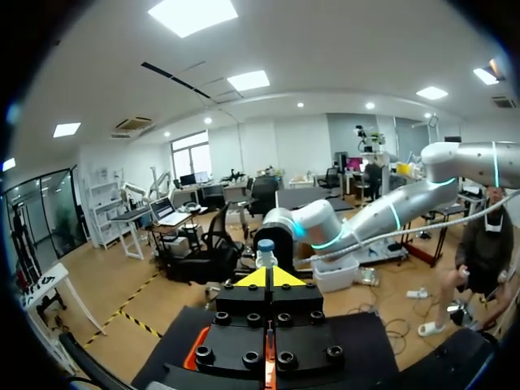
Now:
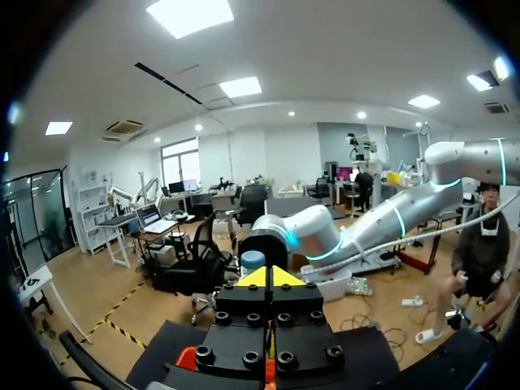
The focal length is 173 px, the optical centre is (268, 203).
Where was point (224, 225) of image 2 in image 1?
[236, 216]
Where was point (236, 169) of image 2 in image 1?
[246, 160]
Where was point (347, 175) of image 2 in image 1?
[357, 166]
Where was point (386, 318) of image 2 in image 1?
[391, 309]
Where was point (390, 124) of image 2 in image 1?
[399, 115]
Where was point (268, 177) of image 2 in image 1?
[279, 168]
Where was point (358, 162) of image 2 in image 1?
[367, 153]
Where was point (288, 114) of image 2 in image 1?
[297, 106]
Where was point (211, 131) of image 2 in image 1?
[221, 123]
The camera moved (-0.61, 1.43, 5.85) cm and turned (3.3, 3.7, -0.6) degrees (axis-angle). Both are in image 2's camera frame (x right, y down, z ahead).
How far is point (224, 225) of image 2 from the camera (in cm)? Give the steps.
In image 1: (236, 216)
Lens distortion: small
Corrected for the turn = (236, 216) rotated by (-3.3, -3.7, 0.6) degrees = (224, 226)
Shift in y = 226 - 225 = 1 px, too small to triangulate
Depth ≈ 330.7 cm
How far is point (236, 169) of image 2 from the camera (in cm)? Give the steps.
In image 1: (246, 160)
Lens distortion: small
Corrected for the turn = (246, 160) rotated by (-3.3, -3.7, 0.6) degrees = (235, 170)
Shift in x = 235 - 236 = -1 px, too small to triangulate
Depth ≈ 486.2 cm
